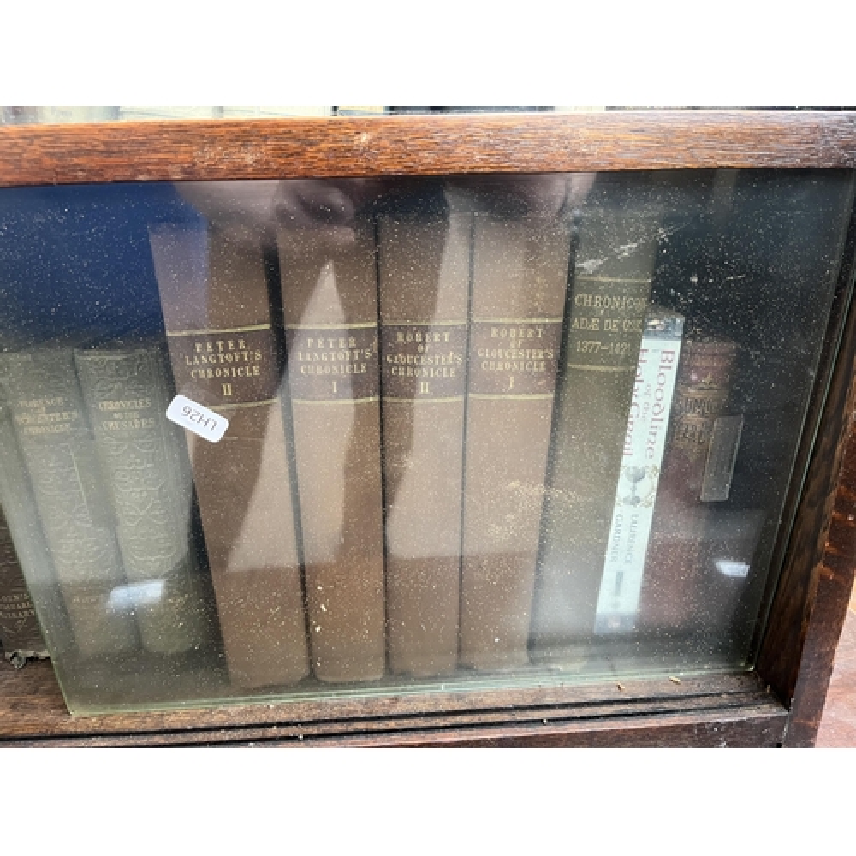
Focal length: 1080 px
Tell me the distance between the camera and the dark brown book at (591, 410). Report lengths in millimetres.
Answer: 573 millimetres
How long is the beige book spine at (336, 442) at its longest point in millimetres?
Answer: 257 millimetres
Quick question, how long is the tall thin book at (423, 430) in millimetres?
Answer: 248 millimetres
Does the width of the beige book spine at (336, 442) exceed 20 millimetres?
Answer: Yes
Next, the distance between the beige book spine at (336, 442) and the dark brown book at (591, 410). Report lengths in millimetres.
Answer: 136 millimetres
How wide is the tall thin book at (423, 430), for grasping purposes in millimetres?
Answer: 41 millimetres
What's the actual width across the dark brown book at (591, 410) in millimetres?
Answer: 37 millimetres
